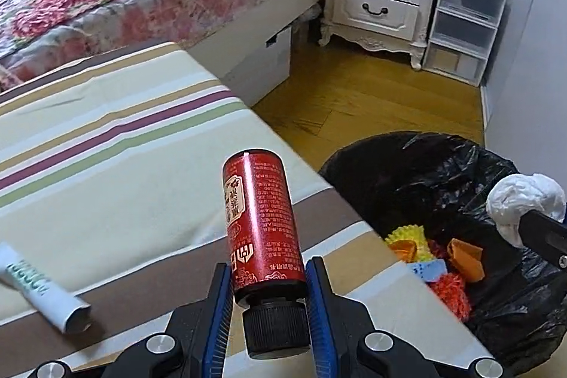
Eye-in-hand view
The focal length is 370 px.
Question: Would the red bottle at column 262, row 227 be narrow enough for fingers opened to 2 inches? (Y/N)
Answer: Y.

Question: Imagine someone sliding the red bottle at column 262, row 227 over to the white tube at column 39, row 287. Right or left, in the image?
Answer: left

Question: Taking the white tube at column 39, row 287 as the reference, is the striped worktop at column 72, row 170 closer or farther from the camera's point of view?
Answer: farther

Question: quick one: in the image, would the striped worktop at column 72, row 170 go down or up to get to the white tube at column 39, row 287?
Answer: down

